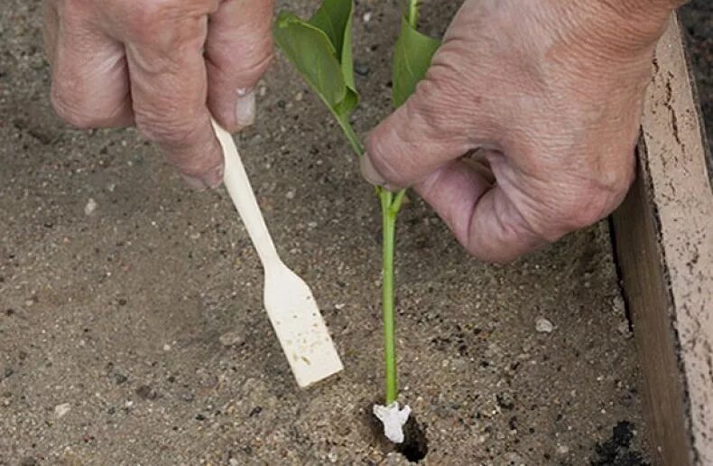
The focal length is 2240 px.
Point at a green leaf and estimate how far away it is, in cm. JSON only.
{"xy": [311, 57], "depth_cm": 82.5}
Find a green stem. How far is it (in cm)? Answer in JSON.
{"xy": [388, 293], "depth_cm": 85.6}
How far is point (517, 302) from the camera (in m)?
0.91
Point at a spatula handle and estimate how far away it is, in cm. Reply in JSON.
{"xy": [245, 199], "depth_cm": 84.5}
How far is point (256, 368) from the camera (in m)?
0.90
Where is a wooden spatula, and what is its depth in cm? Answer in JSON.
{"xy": [282, 284], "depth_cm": 86.1}
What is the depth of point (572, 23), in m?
0.78
